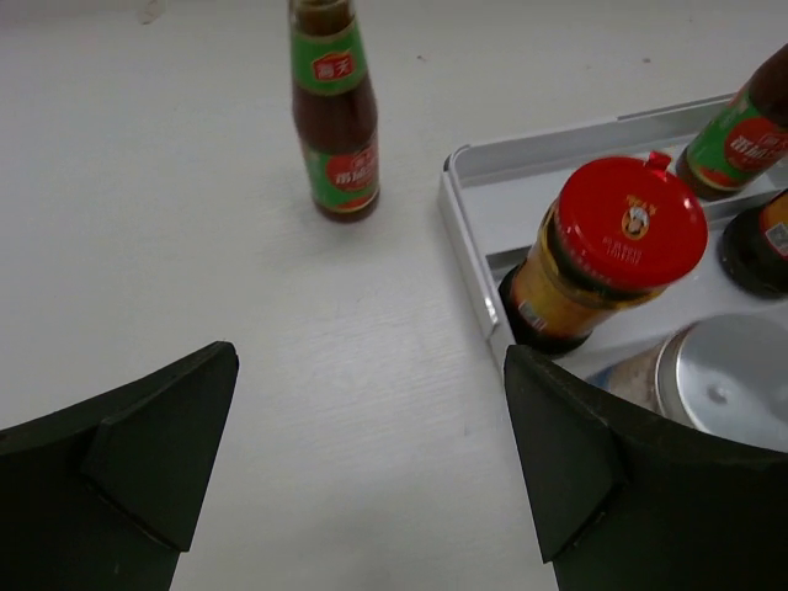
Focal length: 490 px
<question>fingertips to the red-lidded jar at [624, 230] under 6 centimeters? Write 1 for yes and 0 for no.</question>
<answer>0</answer>
